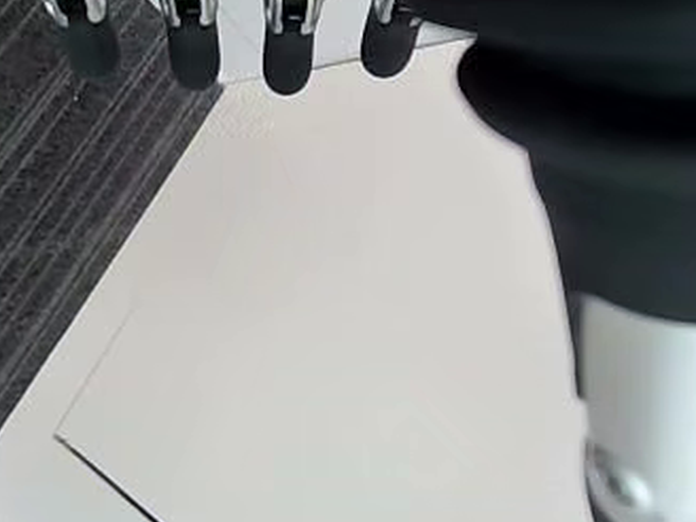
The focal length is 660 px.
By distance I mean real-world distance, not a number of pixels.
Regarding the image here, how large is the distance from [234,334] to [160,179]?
0.986ft

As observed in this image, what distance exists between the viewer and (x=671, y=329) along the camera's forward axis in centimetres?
6.4

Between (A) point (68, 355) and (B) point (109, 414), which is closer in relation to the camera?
(B) point (109, 414)

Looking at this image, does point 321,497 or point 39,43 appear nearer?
point 321,497

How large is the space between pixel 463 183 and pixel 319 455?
0.637ft

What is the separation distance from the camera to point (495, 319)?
369 millimetres

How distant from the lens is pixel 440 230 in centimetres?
43.1

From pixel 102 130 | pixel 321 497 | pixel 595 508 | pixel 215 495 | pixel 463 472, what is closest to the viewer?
pixel 595 508

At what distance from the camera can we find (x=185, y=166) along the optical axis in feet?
2.378

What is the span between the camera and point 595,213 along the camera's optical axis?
0.201 ft

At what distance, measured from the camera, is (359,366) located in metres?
0.410

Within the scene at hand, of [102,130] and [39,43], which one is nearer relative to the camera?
[39,43]

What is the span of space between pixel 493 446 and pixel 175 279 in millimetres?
359

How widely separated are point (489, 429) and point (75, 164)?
50.7 centimetres

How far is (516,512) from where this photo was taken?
1.013ft

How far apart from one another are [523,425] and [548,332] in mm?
49

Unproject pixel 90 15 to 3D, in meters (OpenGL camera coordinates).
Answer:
(-0.060, 0.057, -0.148)

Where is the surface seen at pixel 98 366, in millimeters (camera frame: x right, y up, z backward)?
(-227, -96, -597)

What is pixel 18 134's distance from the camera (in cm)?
61.4

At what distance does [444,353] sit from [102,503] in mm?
284

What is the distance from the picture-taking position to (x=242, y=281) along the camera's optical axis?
1.751 feet

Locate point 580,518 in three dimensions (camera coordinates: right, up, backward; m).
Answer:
(0.094, -0.105, -0.292)

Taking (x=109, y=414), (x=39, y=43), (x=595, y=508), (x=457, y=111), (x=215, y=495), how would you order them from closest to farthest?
1. (x=595, y=508)
2. (x=215, y=495)
3. (x=457, y=111)
4. (x=109, y=414)
5. (x=39, y=43)
